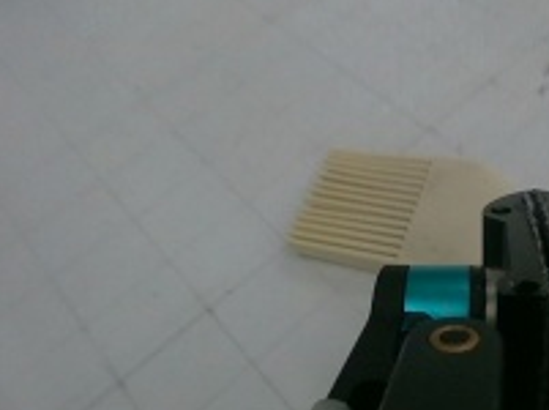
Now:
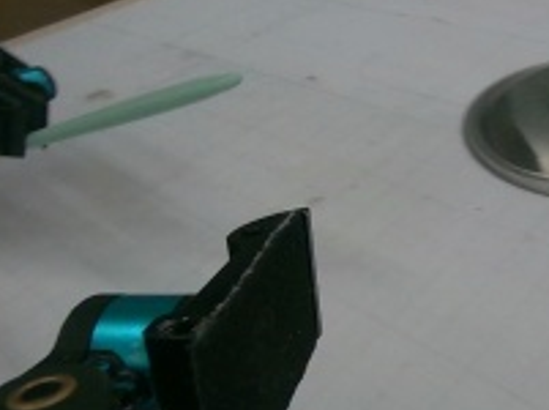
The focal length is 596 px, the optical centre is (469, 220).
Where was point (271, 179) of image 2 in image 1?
[472, 15]
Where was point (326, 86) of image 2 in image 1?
out of view
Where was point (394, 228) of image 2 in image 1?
out of view
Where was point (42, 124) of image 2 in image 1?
moved
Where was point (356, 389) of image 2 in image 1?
out of view
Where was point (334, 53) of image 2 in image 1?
out of view
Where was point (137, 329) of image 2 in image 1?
on the gripper
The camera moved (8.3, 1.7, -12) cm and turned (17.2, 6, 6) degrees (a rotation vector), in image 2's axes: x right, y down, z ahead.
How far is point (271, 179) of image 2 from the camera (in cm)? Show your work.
Same point in image 1: (472, 15)
Lens distortion: small
Corrected for the turn = (472, 15) rotated by (-17.2, -6, -6) degrees = (399, 205)
Parallax in x = 399 - 271 = 128 px
Pixels from centre = 399 - 469 = -70 px
Depth = (focal length · move right - pixels from centre · move ahead) / parallax = (596 · 8.3 - (-70) · (-12)) / 128 = (4946.8 - 840) / 128 = 4106.8 / 128 = 32.1 cm
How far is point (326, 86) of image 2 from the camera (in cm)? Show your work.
Same point in image 1: out of view, so can't triangulate
Estimated depth ≈ 39.7 cm
